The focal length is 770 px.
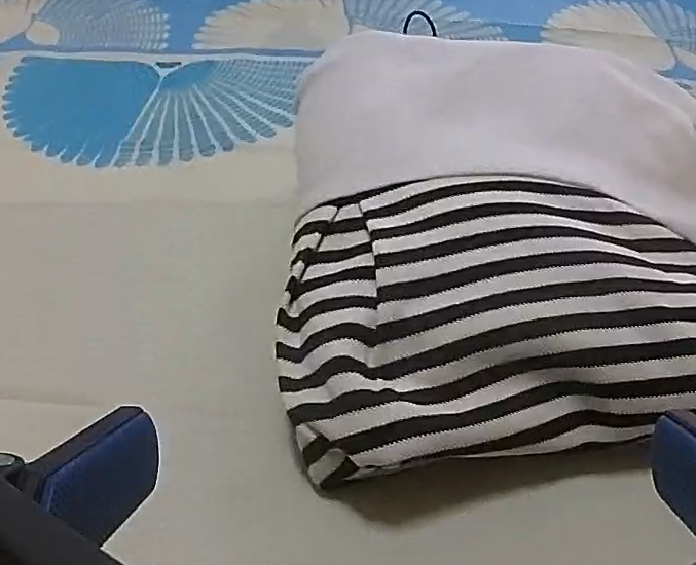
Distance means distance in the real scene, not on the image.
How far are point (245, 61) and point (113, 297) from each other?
0.28 metres

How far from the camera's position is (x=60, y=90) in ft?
1.85

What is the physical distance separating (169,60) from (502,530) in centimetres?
46.2

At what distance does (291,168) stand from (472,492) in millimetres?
257

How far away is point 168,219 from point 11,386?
14.5 centimetres

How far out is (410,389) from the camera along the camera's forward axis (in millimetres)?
303

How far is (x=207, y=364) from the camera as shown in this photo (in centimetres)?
37.3

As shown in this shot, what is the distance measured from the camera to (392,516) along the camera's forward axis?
314 mm

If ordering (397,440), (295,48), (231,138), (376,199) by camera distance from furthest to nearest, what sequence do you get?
(295,48) > (231,138) > (376,199) > (397,440)

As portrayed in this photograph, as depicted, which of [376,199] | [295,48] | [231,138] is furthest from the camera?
[295,48]

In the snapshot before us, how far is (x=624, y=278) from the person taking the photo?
0.32m

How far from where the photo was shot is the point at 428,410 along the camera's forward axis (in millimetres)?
299

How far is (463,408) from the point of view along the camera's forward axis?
0.993ft

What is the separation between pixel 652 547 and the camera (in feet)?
0.97

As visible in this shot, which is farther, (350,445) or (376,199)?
(376,199)

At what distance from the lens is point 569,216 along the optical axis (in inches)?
13.52

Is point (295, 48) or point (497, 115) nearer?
point (497, 115)

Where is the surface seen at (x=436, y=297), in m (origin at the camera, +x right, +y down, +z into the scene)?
(0.036, 0.006, 0.316)

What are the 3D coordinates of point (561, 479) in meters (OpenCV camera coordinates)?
(0.094, 0.089, 0.324)

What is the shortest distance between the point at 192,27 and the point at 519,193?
1.358 ft

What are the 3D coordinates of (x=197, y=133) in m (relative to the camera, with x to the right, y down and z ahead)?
(-0.107, -0.104, 0.525)

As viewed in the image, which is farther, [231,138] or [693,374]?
[231,138]

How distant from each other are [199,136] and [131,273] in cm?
14.1
